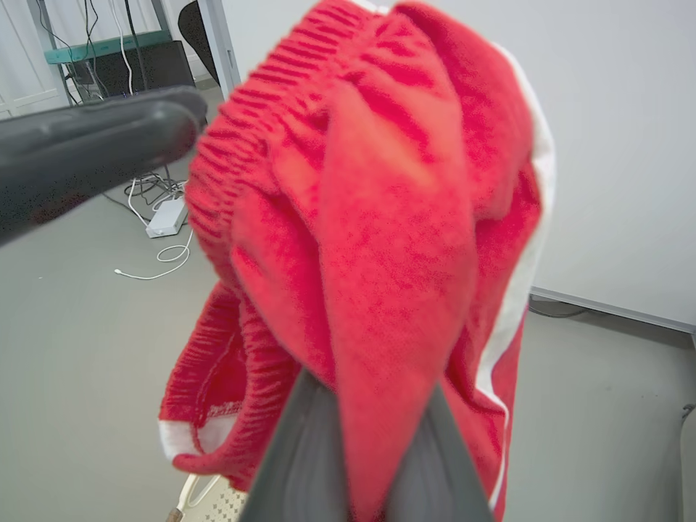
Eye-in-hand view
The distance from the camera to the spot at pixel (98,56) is 130.1 centimetres.
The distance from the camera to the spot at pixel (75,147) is 9.1 centimetres.
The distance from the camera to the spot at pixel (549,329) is 70.2 centimetres.
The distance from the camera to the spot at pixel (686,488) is 34.9 centimetres.
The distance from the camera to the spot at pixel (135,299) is 92.3 centimetres.
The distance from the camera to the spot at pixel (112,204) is 136.7 centimetres.
